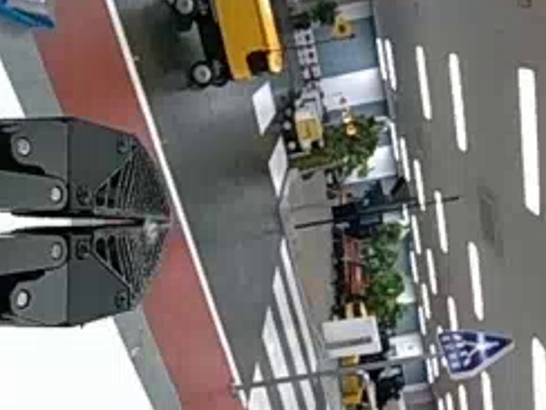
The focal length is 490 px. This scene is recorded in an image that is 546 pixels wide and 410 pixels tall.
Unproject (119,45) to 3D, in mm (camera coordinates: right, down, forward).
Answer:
(-878, -922, 2969)

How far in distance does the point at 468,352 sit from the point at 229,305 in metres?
1.893

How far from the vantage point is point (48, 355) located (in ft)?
1.844

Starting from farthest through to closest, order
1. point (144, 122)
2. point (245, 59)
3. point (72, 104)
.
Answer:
1. point (245, 59)
2. point (144, 122)
3. point (72, 104)

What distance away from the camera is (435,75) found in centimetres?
745.4

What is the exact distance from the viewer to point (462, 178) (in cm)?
681.7

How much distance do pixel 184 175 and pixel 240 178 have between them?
168.8 centimetres

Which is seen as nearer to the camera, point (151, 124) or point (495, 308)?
point (151, 124)

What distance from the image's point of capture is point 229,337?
12.568 feet

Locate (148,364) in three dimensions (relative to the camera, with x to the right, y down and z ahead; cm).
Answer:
(-60.8, 79.1, 246.3)

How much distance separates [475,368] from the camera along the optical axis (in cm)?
300.1

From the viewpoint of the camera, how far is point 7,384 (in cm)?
50.2

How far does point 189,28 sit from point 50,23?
256.5 cm

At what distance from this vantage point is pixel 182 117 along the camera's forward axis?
3.817 metres

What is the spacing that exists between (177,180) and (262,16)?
150.0cm

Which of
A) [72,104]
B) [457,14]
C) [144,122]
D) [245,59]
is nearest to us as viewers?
[72,104]

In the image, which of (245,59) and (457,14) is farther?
(457,14)

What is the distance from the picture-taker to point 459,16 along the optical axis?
18.012 feet

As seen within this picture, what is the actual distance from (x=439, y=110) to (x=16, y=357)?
25.329ft

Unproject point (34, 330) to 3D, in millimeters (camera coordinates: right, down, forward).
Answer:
(-256, 137, 552)

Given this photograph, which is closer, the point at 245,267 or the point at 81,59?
the point at 81,59

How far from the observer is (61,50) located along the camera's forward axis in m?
2.328

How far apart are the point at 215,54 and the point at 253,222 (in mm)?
1972
